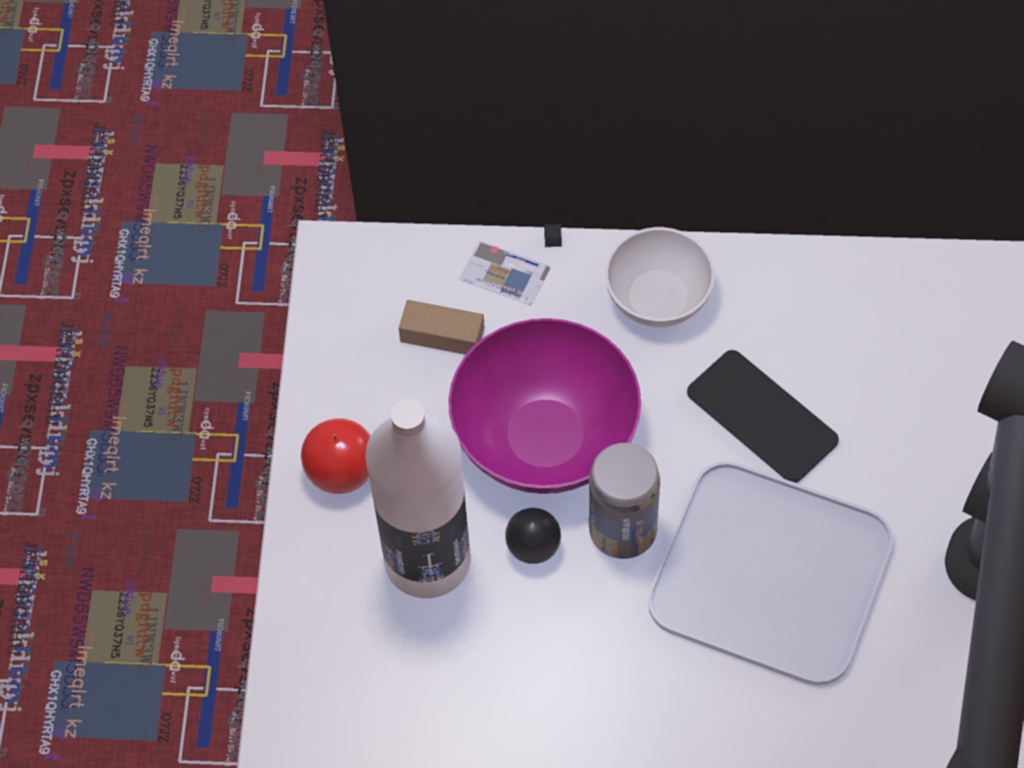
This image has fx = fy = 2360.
the card at (505, 273) distance from the phone at (762, 416) - 0.3 m
measured depth of the card at (505, 273) - 2.5 m
pixel (648, 35) vs the phone at (762, 416) nearer - The phone at (762, 416)
